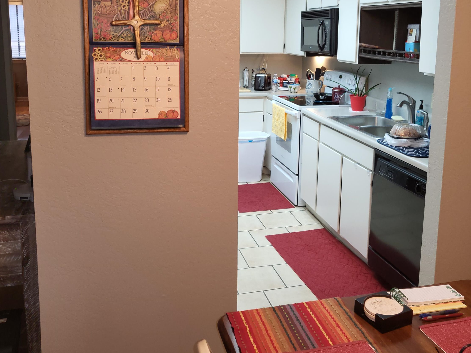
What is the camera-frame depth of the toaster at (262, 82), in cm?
534.8
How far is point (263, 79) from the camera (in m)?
5.277
